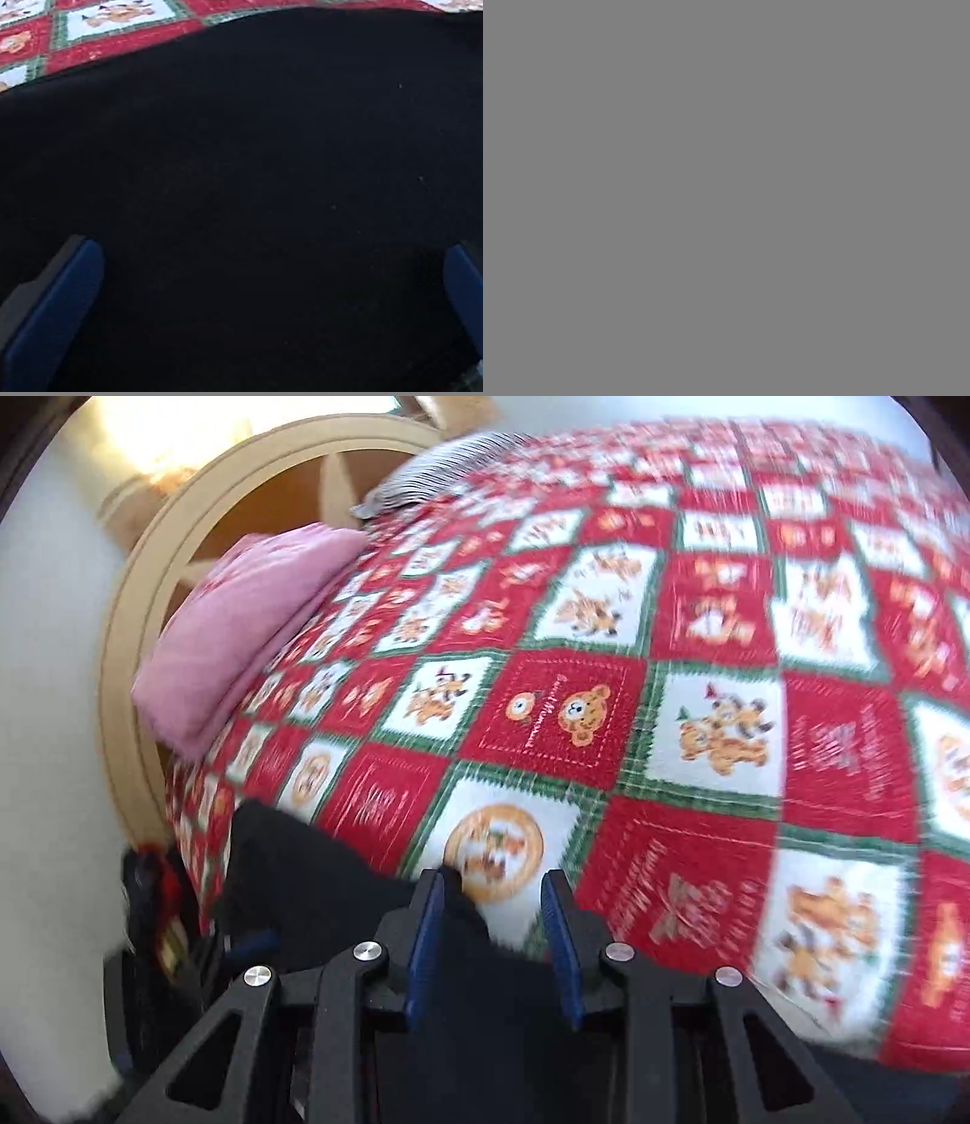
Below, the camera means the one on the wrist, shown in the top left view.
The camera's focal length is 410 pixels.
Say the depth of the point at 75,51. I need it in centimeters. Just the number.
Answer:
21.7
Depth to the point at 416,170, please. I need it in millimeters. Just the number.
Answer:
126
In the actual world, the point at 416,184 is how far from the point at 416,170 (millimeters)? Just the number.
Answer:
6
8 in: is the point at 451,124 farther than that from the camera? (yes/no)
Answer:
no
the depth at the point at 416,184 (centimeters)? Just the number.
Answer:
12.4
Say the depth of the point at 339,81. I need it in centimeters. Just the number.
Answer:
15.2
